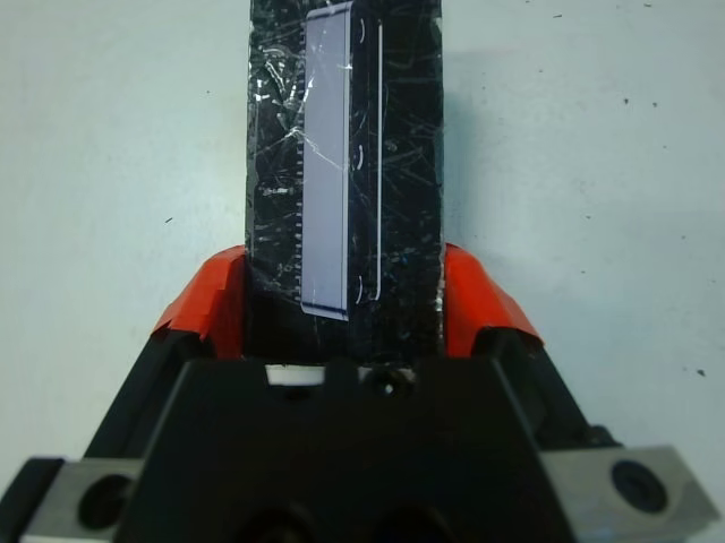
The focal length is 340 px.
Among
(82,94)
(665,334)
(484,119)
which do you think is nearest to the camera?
(665,334)

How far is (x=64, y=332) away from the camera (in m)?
0.127

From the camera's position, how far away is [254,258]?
0.346ft

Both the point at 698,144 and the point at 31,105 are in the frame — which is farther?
the point at 31,105

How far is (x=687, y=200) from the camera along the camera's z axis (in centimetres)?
10.4

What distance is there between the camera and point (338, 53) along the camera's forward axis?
0.098 metres

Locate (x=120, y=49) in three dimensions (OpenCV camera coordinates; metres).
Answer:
(-0.104, -0.111, 0.157)

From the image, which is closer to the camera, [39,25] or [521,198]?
[521,198]

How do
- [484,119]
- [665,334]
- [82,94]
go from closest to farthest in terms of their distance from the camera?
[665,334] < [484,119] < [82,94]

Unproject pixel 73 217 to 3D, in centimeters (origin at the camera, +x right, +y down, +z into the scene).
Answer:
(-11.0, -2.8, 13.9)

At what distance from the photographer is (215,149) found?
5.34 inches

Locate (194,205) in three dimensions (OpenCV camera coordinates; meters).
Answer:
(-0.057, -0.031, 0.131)

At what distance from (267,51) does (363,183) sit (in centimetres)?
5.2

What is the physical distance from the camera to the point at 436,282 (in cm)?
9.7

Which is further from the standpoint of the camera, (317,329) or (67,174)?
(67,174)

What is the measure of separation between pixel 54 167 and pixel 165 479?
16.4 centimetres

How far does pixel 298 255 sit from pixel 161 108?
0.336ft

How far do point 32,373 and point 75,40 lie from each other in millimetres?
161

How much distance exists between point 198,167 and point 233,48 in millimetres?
58

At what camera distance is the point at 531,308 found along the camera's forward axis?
0.104 m

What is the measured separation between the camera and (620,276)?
0.337 feet

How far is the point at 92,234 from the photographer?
13.5 centimetres

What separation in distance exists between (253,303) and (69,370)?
78mm
